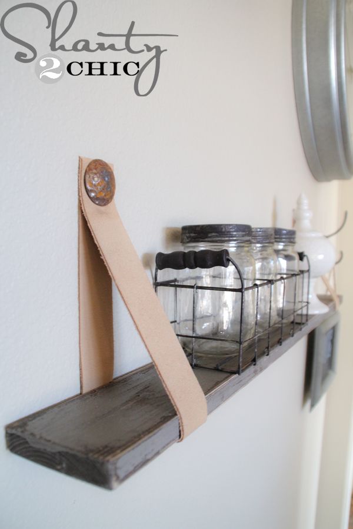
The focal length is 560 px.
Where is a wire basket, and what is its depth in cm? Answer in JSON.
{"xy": [255, 290], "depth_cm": 77.8}
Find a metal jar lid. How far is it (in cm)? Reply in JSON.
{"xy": [215, 233], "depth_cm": 69.7}
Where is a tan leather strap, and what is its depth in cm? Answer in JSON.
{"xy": [140, 310], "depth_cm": 58.3}
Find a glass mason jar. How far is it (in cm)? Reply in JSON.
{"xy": [220, 302], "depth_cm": 73.2}
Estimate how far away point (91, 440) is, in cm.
50.5
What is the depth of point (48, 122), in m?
0.56
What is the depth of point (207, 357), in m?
0.73
